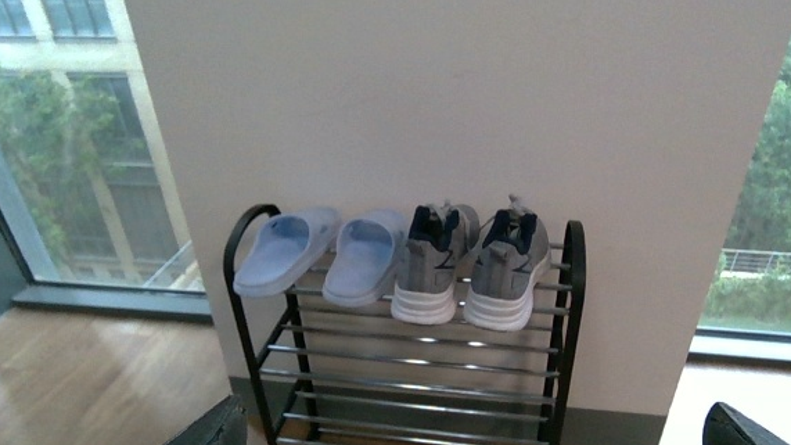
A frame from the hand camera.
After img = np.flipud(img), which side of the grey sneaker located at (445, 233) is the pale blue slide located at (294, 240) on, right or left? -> left
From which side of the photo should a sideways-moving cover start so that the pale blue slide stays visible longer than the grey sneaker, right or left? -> right
